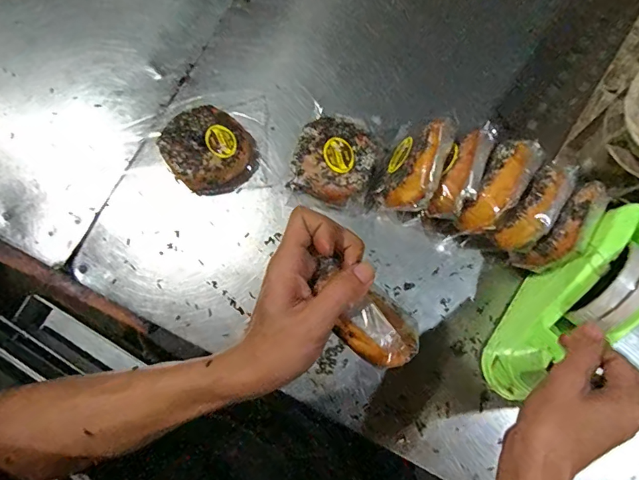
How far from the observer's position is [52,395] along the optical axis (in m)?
0.318

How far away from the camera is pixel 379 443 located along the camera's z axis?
45.4cm

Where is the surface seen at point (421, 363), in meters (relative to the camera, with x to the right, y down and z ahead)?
(0.109, 0.131, 0.465)

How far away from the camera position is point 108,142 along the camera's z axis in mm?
529

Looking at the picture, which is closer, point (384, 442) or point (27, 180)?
point (384, 442)

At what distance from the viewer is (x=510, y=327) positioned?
17.00 inches

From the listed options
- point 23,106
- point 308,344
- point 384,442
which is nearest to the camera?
point 308,344

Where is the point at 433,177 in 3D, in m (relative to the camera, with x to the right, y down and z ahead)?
(0.109, -0.059, 0.418)

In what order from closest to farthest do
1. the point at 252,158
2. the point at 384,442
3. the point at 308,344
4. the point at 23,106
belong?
the point at 308,344
the point at 384,442
the point at 252,158
the point at 23,106

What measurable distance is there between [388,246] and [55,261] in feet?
1.261

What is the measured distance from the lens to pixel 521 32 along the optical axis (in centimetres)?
60.6

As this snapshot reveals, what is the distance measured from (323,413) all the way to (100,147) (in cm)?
40.1

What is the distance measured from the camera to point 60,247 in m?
0.516

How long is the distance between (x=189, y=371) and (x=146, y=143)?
320 millimetres

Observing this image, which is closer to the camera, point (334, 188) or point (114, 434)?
point (114, 434)

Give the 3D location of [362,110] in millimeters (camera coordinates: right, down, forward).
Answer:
(59, -175, 596)

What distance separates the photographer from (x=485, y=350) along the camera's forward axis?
1.468ft

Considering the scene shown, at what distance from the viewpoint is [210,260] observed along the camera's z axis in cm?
49.4

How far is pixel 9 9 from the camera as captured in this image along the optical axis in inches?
24.22

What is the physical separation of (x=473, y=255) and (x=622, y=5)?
0.394 metres

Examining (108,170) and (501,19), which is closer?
(108,170)

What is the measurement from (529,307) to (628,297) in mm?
85

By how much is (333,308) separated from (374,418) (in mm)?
230
